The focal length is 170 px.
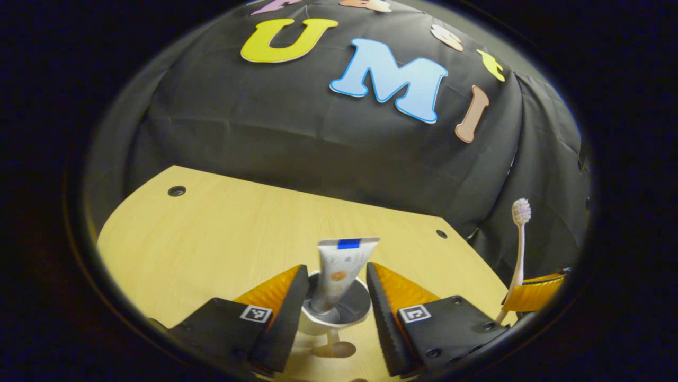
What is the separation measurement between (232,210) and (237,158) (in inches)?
9.14

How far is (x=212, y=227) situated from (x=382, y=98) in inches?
23.52

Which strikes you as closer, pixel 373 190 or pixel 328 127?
pixel 328 127

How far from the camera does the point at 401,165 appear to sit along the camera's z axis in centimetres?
56.0

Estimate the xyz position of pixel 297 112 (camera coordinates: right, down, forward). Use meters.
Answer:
(-0.121, -0.279, 0.434)

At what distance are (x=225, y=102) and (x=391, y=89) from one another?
0.531 meters

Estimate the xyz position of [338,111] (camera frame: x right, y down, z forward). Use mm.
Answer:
(-1, -287, 450)

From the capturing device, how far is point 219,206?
1.082 feet

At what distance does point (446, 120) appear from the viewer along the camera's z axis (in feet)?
1.569

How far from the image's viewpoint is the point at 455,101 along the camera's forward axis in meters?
0.429

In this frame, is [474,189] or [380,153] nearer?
[380,153]

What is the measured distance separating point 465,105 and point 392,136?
1.200 feet

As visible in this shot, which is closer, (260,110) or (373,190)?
(260,110)

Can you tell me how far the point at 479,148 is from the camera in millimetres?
531

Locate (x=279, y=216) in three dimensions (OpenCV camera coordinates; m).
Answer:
(-0.142, 0.057, 0.382)

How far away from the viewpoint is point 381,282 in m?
0.100

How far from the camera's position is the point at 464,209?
69.3 centimetres

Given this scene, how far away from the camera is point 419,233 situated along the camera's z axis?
523 mm

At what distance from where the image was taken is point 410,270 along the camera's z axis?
34.2 cm

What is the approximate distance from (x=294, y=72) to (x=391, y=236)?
62.2 cm

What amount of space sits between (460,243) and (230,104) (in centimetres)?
101.6
